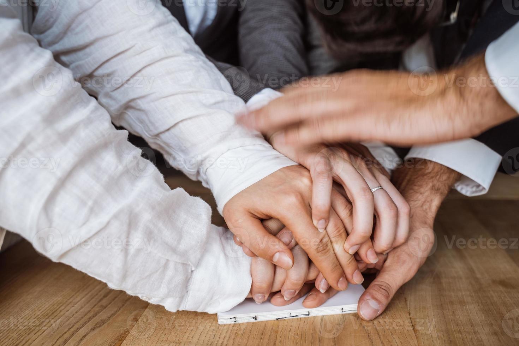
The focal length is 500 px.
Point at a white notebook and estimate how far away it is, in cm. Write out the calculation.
Pixel: (291, 309)
Edge pixels: (218, 317), (358, 299)
Apparent size = sqrt((358 - 218)^2 + (317 - 299)^2) = 141 px
Physical size ≈ 14.0 cm
Depth = focal length * physical size / apparent size = 500 * 14.0 / 141 = 49.6 cm
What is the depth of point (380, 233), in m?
0.519
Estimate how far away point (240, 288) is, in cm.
49.4
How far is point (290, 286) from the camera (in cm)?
50.2
